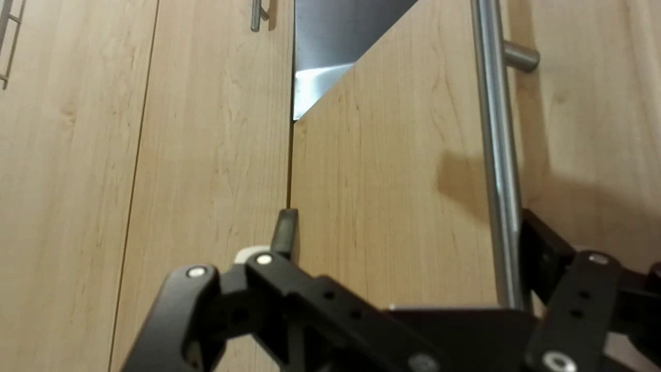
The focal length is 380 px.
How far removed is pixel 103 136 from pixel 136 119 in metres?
0.07

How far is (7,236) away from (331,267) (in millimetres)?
567

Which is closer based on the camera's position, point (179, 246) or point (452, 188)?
point (452, 188)

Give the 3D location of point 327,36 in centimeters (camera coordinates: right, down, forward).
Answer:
(-0.7, -19.6, 49.5)

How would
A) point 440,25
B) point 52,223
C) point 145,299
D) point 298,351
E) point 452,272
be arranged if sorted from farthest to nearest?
point 52,223, point 145,299, point 440,25, point 452,272, point 298,351

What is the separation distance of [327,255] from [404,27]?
0.958 ft

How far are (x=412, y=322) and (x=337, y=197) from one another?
1.163ft

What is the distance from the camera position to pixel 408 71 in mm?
451

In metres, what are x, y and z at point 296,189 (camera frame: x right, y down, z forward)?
(-0.045, 0.003, 0.464)

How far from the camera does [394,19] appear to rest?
0.47m

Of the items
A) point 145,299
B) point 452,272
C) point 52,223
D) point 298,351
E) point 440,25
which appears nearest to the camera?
point 298,351

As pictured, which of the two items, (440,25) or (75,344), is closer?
(440,25)

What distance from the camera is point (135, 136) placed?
22.71 inches

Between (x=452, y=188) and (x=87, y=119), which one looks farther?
(x=87, y=119)

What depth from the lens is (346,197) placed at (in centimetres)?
44.0

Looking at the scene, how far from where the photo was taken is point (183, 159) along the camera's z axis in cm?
53.5

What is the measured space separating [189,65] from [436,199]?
0.42 m

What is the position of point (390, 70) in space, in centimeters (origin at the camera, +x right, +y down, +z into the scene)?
(6.9, -14.1, 45.9)

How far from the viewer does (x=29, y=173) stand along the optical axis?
0.64m

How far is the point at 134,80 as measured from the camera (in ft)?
1.99

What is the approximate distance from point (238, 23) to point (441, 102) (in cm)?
32.6

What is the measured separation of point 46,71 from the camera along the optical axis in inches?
27.18

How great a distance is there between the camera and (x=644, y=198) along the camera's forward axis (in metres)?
0.34
